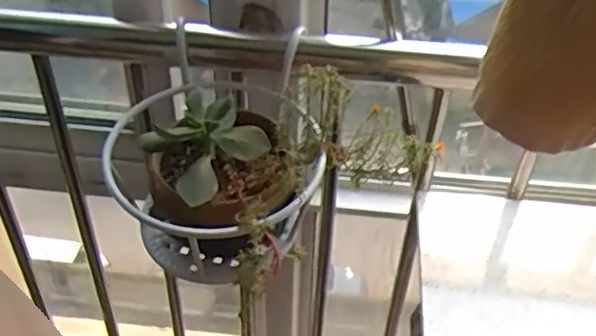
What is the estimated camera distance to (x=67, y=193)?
100.8cm

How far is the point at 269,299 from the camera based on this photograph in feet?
3.620

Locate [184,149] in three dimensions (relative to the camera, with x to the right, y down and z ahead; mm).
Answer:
(-122, -20, 676)

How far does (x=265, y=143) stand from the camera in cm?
59.1

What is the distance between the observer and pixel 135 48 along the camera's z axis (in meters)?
0.751

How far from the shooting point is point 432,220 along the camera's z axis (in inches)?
31.97

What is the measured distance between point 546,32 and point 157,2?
738 millimetres

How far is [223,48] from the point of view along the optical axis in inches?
28.83

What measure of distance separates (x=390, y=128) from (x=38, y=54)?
441 millimetres

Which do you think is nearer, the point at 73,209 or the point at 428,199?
the point at 428,199

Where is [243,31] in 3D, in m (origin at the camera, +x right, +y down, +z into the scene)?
(-0.064, -0.161, 0.742)

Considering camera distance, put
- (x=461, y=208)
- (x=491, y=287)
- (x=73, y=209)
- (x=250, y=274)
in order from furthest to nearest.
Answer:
1. (x=73, y=209)
2. (x=461, y=208)
3. (x=491, y=287)
4. (x=250, y=274)

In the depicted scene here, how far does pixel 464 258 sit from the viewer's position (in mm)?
798

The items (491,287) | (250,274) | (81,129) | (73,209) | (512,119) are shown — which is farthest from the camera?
(73,209)

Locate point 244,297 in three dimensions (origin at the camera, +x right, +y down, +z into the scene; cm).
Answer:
(-8.6, 20.8, 101.3)

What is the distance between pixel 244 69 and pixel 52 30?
0.768 ft

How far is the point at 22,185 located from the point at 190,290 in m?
0.411

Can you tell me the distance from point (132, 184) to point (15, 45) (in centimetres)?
27.8

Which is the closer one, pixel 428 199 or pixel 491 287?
pixel 491 287

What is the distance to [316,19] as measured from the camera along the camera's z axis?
76.9 centimetres

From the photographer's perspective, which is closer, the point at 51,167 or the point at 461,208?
the point at 461,208

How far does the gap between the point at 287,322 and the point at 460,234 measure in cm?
43.8

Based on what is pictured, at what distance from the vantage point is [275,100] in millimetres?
728
